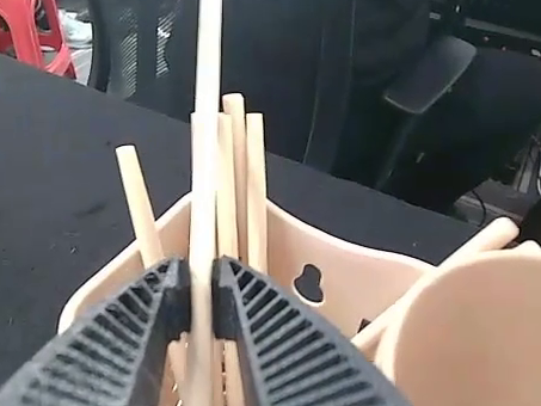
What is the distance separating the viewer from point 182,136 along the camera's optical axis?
1.360 feet

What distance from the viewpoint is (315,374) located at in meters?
0.093

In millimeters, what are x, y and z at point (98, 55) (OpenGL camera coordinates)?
(-225, 193, -694)

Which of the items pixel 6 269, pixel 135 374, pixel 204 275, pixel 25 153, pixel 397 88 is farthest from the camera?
pixel 397 88

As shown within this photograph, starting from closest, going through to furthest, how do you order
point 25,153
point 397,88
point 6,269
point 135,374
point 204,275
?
point 135,374 < point 204,275 < point 6,269 < point 25,153 < point 397,88

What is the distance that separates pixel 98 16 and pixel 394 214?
0.480 meters

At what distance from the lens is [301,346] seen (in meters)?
0.099

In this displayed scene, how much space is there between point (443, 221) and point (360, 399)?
29.9 cm

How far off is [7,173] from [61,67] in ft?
3.149

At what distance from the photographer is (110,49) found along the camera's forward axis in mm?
689

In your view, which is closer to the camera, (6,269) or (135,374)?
(135,374)

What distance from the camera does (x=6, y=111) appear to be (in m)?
0.425

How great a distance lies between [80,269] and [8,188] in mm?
94

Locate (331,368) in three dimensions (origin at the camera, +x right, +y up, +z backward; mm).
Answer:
(10, -28, -94)

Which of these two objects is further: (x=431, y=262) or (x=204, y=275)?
(x=431, y=262)

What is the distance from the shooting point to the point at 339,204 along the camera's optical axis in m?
0.373

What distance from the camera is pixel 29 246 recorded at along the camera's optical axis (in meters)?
0.331

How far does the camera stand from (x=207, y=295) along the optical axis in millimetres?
132

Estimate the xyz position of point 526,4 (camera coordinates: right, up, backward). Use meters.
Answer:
(0.536, 0.419, -1.167)

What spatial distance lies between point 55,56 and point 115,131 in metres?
0.974

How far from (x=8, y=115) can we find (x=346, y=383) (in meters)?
0.410

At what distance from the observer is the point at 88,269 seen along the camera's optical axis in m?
0.322

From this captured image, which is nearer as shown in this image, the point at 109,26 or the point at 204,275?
the point at 204,275
